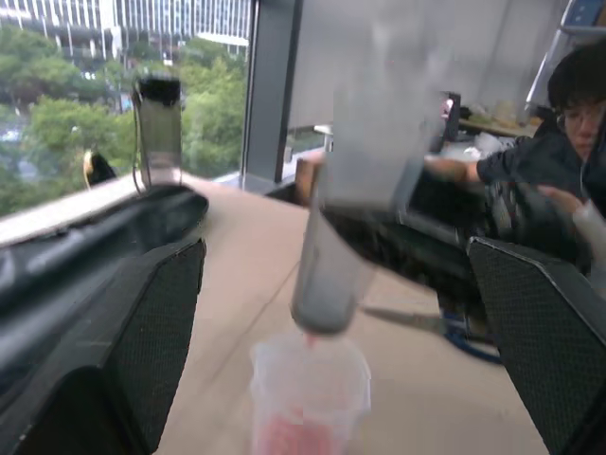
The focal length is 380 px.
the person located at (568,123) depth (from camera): 87.7 cm.
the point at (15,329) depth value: 30.9 cm.
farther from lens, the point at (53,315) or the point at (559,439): The point at (53,315).
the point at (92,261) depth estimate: 39.9 cm.
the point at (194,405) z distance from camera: 30.2 cm.
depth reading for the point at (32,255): 38.7 cm.
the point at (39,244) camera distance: 41.3 cm.
